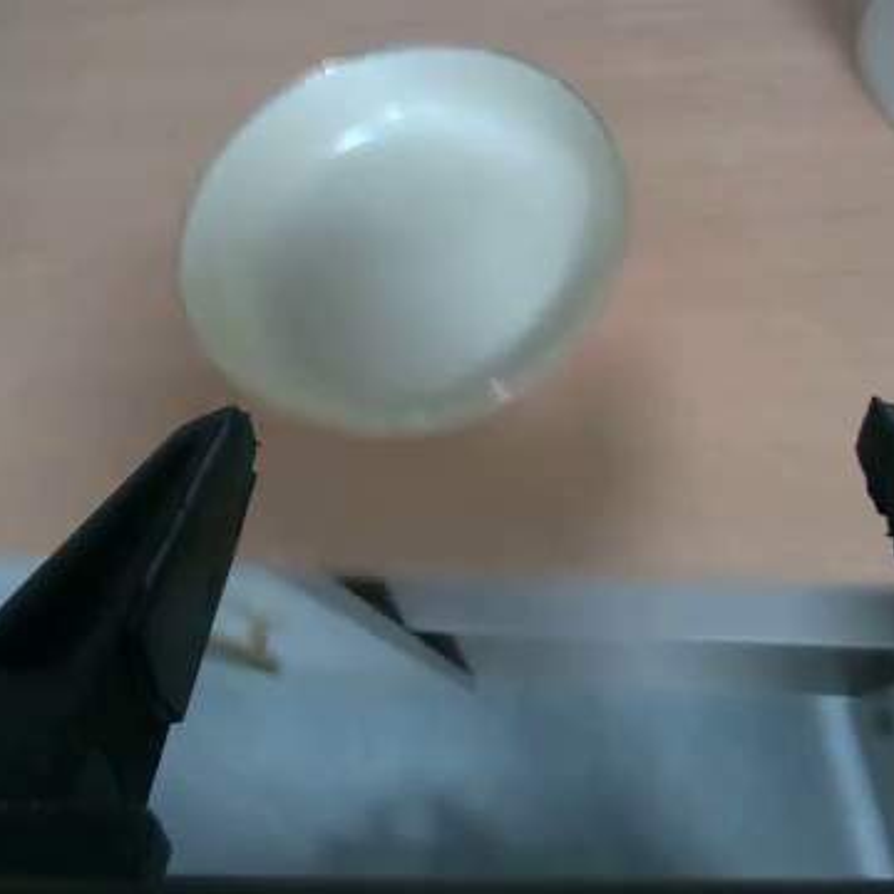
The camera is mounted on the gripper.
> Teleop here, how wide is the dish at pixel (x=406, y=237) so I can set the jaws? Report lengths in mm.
About 143 millimetres across.
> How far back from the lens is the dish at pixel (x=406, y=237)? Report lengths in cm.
28 centimetres from the camera.
